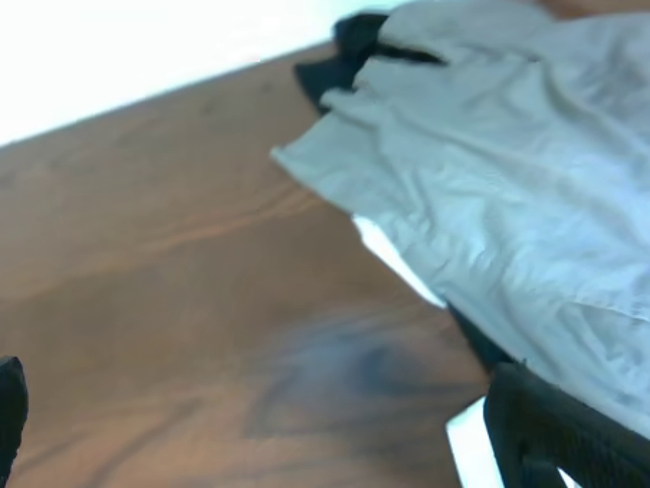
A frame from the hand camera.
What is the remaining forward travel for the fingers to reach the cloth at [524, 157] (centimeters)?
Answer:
33
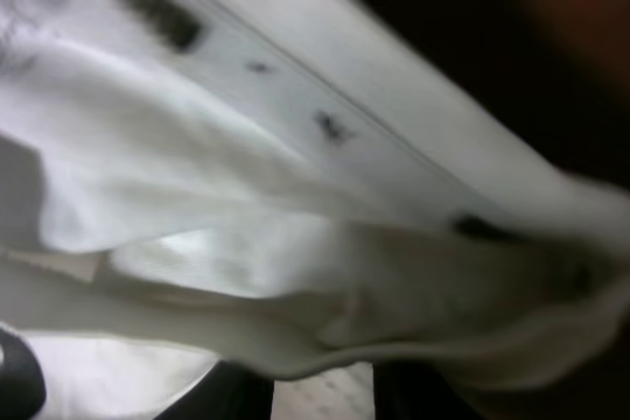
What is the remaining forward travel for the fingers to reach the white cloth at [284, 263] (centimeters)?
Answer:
2
